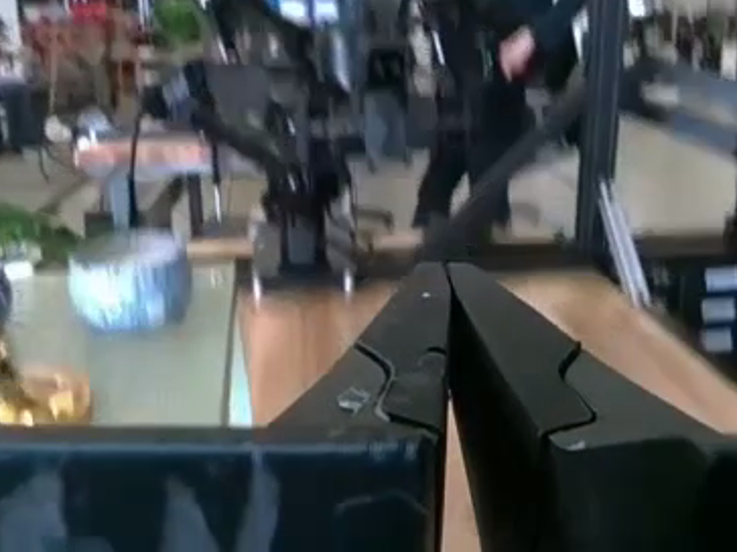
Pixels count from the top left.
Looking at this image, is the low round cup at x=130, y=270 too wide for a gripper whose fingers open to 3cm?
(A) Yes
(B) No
A

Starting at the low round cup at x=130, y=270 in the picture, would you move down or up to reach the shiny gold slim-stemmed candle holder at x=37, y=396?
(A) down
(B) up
A

